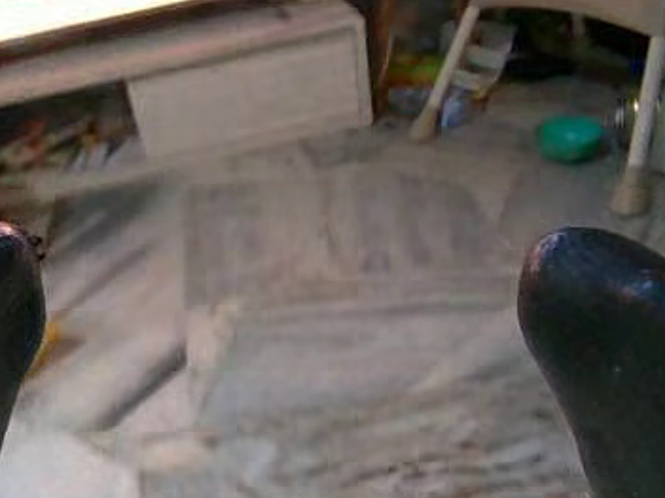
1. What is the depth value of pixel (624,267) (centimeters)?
8.8cm
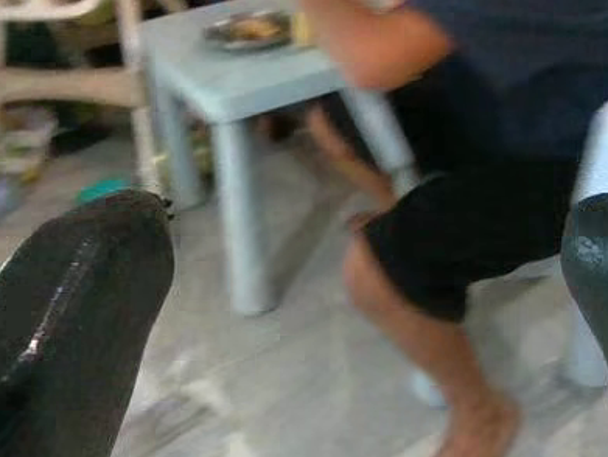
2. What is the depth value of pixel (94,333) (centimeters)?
7.5cm
